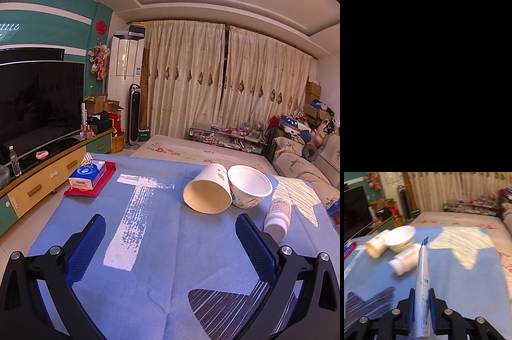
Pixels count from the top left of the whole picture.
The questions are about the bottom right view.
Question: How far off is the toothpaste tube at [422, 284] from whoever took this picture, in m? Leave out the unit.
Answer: 0.113

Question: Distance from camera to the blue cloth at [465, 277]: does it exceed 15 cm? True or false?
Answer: true

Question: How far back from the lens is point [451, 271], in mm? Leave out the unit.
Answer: 237

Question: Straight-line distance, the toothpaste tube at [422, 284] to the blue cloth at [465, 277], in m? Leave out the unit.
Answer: 0.138

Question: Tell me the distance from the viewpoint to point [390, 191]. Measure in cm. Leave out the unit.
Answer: 204.4

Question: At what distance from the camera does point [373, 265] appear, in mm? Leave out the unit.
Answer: 294

